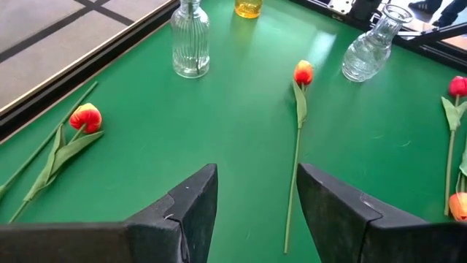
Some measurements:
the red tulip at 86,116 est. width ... 4 centimeters.
